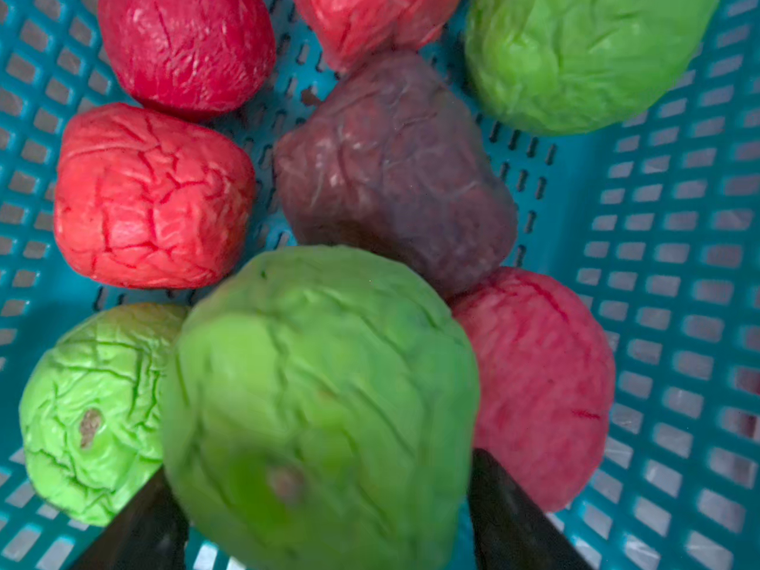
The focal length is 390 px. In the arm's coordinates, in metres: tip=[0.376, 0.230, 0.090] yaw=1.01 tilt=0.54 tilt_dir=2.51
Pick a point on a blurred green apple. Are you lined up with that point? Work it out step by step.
Blurred green apple: at (314, 408)
Where the gripper would land: (332, 474)
Offset right in the picture ≈ -0.005 m
Offset up in the picture ≈ 0.023 m
Picture right, in the arm's axes = (cos(yaw), sin(yaw)) = (cos(1.01), sin(1.01)) = (0.532, 0.847)
Picture up, in the arm's axes = (-sin(yaw), cos(yaw)) = (-0.847, 0.532)
Move = offset right × picture right + offset up × picture up = -0.005 × (0.532, 0.847) + 0.023 × (-0.847, 0.532) = (-0.022, 0.008) m
New position = tip + move = (0.376, 0.230) + (-0.022, 0.008) = (0.354, 0.238) m
Length of the move = √((-0.022)² + 0.008²) = 0.023 m
Lined up (within 0.02 m)? 0.023 ≥ 0.02, so no
